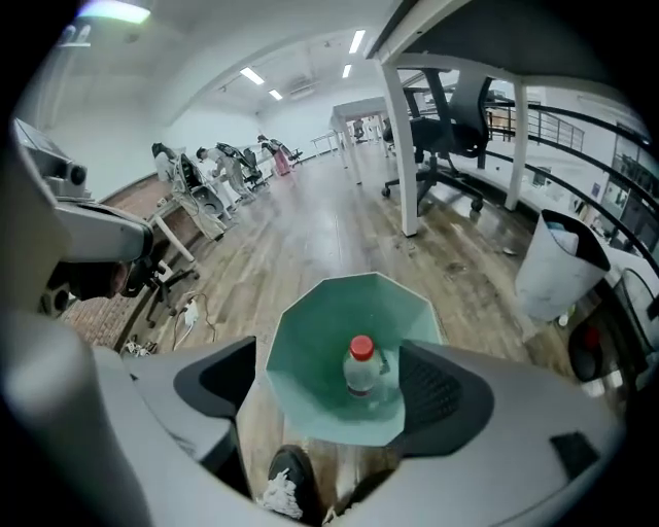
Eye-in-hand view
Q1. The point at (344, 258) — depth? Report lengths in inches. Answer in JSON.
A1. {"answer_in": 27.8}

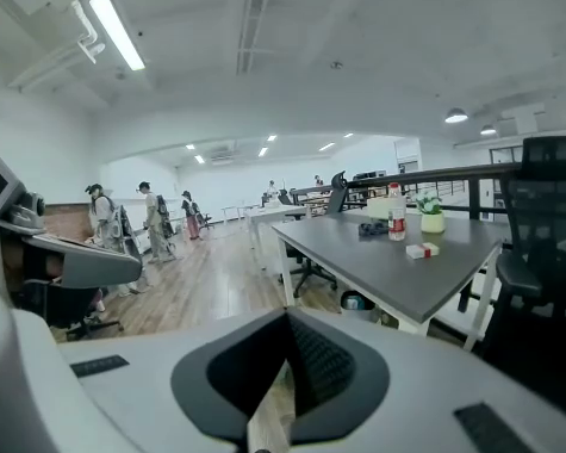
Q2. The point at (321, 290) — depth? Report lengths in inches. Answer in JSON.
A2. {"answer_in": 65.1}

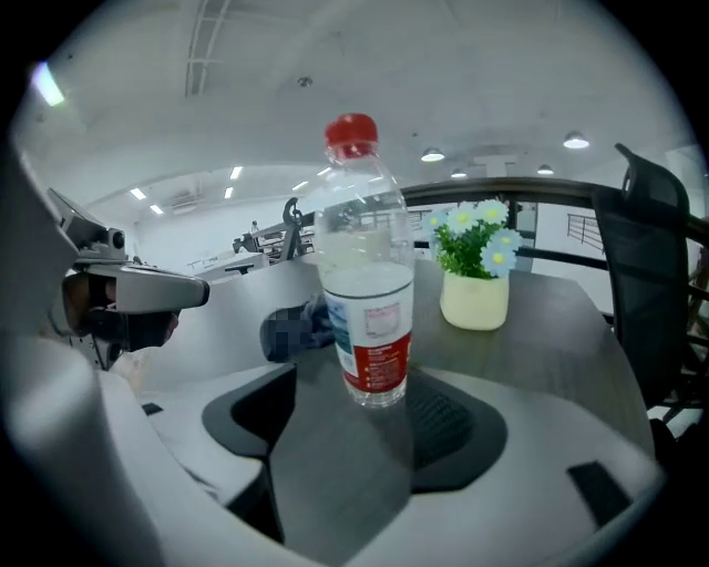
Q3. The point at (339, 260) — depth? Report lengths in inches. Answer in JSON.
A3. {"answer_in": 3.6}

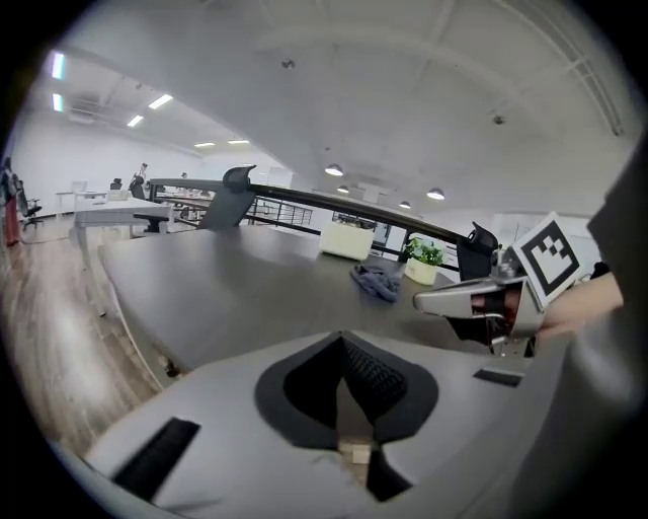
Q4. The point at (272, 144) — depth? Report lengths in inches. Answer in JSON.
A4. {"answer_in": 103.8}

